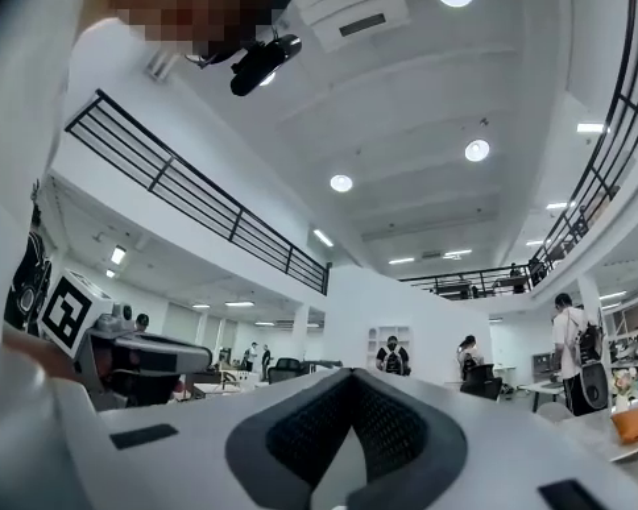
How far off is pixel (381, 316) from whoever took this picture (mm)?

4333

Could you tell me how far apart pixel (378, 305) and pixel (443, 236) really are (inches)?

203.4

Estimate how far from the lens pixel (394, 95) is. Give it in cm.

356.2

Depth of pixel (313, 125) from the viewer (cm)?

458.4

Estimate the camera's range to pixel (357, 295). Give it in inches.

194.5

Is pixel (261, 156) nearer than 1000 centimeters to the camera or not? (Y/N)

Y.

